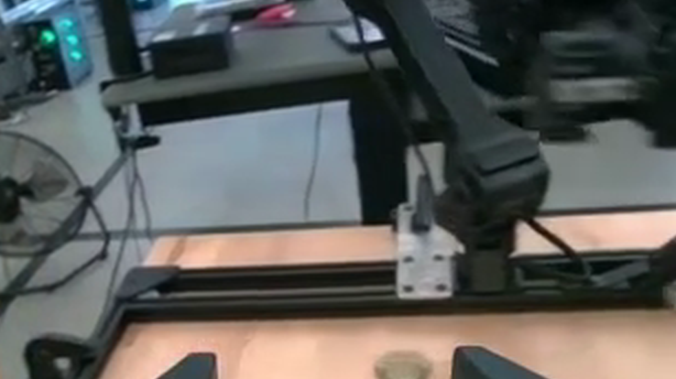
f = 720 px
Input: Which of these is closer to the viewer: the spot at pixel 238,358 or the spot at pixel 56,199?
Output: The spot at pixel 238,358.
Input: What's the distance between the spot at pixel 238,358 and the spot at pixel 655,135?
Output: 0.41 m.
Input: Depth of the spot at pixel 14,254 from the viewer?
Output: 2.45 m.
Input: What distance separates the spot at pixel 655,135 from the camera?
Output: 0.39 m.
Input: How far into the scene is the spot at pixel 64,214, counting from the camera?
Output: 2.44 m.
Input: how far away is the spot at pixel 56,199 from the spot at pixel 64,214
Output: 0.07 m.
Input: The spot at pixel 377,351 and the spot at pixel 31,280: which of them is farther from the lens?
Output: The spot at pixel 31,280.
